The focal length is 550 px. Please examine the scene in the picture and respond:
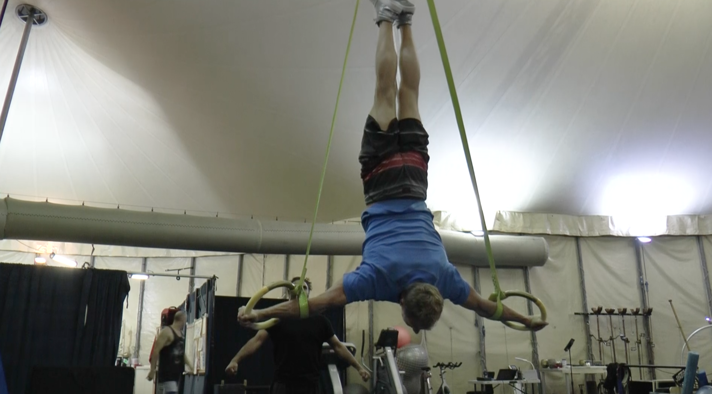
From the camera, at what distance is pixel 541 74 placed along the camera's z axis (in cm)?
676

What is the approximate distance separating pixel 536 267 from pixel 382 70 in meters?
6.86

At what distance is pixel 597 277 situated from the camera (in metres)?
9.17

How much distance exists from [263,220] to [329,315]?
1854mm

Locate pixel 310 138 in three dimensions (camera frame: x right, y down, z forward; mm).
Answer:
(-617, -782, 7418)

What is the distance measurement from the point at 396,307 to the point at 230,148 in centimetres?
365

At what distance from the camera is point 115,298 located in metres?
7.84

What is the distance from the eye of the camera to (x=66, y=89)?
700 cm

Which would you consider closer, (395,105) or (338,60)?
(395,105)

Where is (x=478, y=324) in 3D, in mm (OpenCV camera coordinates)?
(1975, 2063, 8898)

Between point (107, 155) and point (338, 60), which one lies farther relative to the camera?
point (107, 155)

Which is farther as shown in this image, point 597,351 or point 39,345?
point 597,351

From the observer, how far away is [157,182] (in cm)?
853

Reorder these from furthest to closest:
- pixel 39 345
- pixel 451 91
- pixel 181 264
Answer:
pixel 181 264
pixel 39 345
pixel 451 91

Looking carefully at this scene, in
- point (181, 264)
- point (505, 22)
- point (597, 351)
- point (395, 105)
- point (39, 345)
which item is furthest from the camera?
point (181, 264)

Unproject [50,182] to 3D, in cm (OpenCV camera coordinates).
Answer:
(-486, -23, 877)

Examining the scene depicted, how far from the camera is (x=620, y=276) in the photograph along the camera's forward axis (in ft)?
30.0

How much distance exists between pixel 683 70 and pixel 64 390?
7.79 m

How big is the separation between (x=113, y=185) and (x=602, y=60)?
728cm

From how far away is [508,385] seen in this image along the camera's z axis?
8.62 metres

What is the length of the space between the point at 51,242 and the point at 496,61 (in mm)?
9405

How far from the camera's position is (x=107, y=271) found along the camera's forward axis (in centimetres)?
784

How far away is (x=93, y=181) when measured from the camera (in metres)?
8.68
